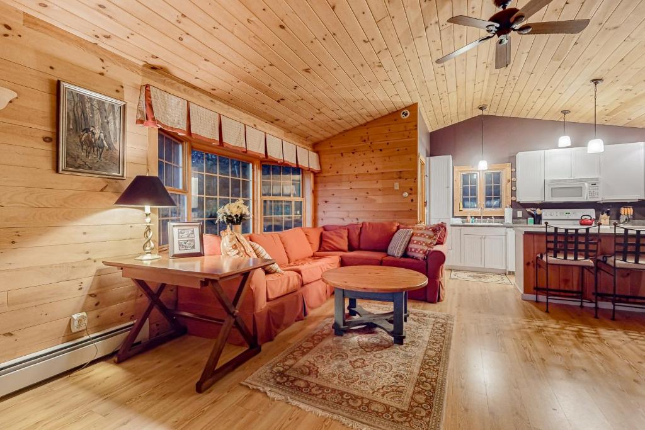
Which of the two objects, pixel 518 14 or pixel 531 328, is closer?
pixel 518 14

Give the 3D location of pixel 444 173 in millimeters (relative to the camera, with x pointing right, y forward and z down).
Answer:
(2425, 5902, -827)

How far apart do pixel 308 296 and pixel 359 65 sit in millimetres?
2617

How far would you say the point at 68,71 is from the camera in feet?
6.89

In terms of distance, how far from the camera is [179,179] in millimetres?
3234

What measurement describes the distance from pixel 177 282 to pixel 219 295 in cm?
28

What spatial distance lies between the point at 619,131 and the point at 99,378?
7.65m

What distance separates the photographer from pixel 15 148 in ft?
6.08

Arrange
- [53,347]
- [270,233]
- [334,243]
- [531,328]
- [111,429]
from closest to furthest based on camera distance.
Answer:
1. [111,429]
2. [53,347]
3. [531,328]
4. [270,233]
5. [334,243]

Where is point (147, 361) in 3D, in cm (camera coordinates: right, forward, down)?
(-133, 225, 111)

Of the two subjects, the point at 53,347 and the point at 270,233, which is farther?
the point at 270,233

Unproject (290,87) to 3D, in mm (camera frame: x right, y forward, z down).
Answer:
(-380, 3477, -1491)

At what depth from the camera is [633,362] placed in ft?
7.12

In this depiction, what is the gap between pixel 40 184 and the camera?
1967 mm

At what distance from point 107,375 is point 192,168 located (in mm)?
2140

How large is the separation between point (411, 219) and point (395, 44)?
2749 mm

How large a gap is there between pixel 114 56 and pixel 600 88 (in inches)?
220

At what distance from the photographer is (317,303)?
3480mm

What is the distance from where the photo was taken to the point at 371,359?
7.30 ft

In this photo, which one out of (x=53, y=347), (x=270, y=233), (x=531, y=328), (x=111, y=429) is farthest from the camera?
(x=270, y=233)

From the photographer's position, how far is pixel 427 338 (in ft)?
8.54

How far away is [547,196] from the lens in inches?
203
